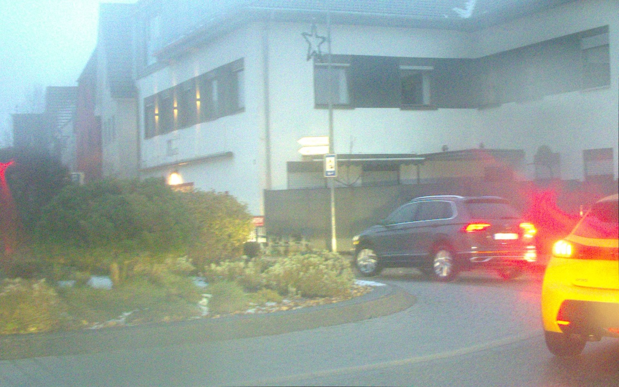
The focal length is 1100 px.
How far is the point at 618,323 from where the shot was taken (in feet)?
27.4

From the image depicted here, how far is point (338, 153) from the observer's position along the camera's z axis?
31682 millimetres

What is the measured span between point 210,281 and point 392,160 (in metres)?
21.9

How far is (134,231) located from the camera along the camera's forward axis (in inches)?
447

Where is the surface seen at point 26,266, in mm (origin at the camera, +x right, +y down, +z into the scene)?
(-3186, 867, 12549)

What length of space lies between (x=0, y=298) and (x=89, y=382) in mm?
2186

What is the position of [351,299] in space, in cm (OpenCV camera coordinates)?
(53, 130, 1320)

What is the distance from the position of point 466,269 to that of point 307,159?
1464cm

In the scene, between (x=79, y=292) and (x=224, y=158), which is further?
(x=224, y=158)

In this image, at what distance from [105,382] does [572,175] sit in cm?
2623

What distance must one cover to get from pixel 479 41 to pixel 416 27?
2.47 meters

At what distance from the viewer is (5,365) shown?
8995mm

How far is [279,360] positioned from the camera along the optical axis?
922 centimetres

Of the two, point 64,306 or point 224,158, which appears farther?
point 224,158

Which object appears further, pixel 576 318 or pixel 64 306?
pixel 64 306

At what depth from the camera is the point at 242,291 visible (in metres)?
11.7

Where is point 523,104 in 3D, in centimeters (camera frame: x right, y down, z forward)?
(687, -271, 3518)

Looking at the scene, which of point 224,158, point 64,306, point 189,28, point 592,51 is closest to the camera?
point 64,306

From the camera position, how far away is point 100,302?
10890 mm

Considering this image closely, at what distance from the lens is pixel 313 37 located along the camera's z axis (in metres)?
35.0

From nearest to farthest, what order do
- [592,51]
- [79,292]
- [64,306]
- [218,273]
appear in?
[64,306] → [79,292] → [218,273] → [592,51]

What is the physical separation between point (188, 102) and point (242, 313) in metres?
31.3

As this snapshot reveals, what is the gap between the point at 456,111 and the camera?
36838 mm
